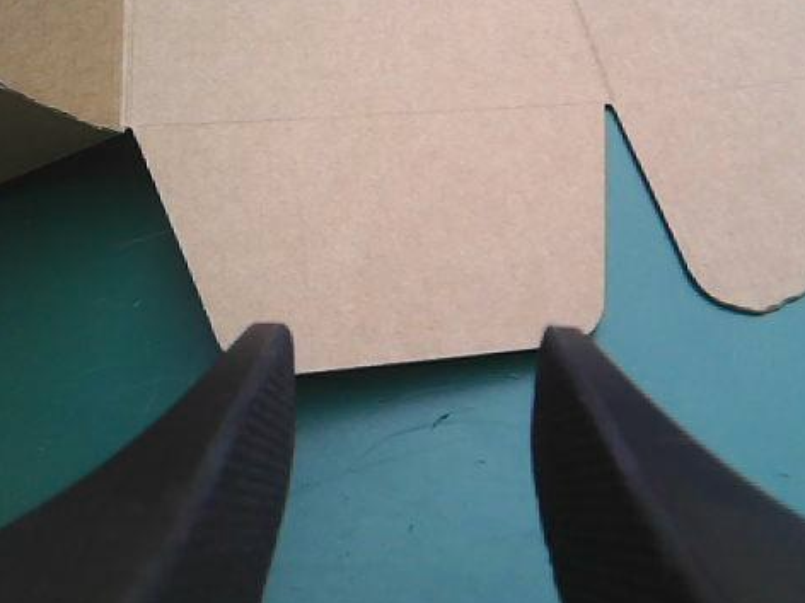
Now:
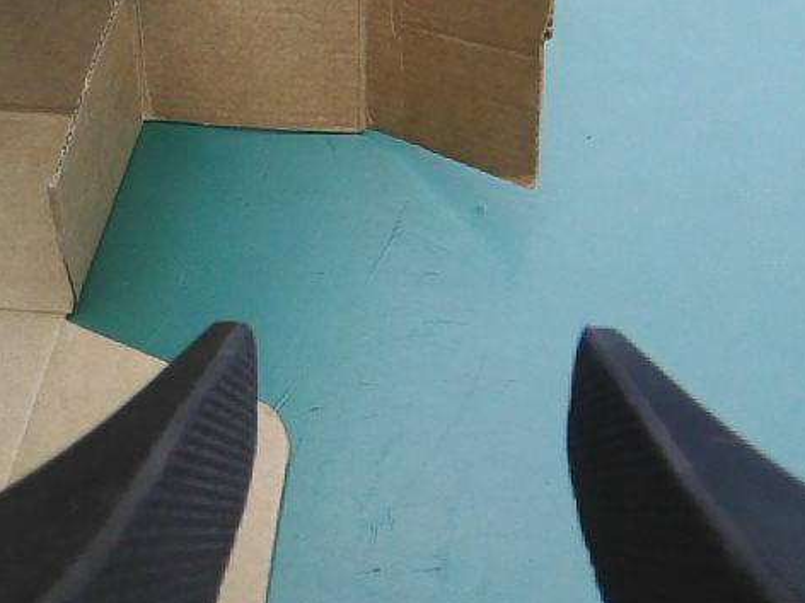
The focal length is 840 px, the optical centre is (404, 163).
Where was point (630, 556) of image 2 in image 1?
on the gripper
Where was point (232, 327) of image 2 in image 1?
on the gripper
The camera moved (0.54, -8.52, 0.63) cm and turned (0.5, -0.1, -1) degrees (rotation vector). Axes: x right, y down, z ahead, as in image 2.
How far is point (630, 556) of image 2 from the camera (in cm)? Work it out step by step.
Same point in image 1: it moves with the camera, so can't triangulate
Depth ≈ 9.6 cm
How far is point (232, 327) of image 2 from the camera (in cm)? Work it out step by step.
Same point in image 1: it moves with the camera, so can't triangulate
Depth ≈ 11.5 cm
